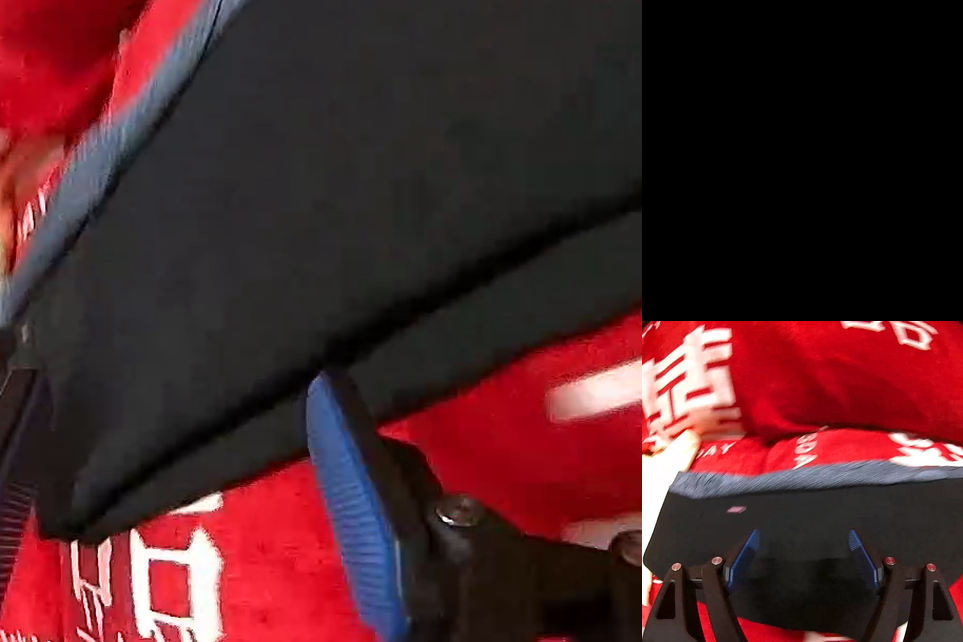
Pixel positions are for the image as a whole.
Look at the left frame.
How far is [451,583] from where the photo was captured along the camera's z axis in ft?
0.249

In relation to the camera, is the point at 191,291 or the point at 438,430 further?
the point at 191,291

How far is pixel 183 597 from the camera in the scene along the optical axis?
0.246m

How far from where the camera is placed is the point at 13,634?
50.1 centimetres

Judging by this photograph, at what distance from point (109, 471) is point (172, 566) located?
0.052 m

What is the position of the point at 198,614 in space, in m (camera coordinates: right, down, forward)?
(-0.042, 0.117, 0.237)

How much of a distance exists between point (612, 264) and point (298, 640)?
14.3cm

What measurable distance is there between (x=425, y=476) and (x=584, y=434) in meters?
0.045

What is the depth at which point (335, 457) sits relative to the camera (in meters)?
0.107

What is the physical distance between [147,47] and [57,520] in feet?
1.000

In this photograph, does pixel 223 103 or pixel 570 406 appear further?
pixel 223 103

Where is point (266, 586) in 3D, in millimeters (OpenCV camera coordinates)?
(-14, 88, 202)

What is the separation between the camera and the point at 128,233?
0.301m

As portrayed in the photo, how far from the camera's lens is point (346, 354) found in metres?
0.175

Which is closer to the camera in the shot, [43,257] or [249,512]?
[249,512]

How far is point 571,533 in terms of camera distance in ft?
0.396

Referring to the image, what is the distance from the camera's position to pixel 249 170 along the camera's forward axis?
0.212 metres

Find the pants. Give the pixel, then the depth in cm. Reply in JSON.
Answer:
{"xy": [505, 30], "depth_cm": 12.8}
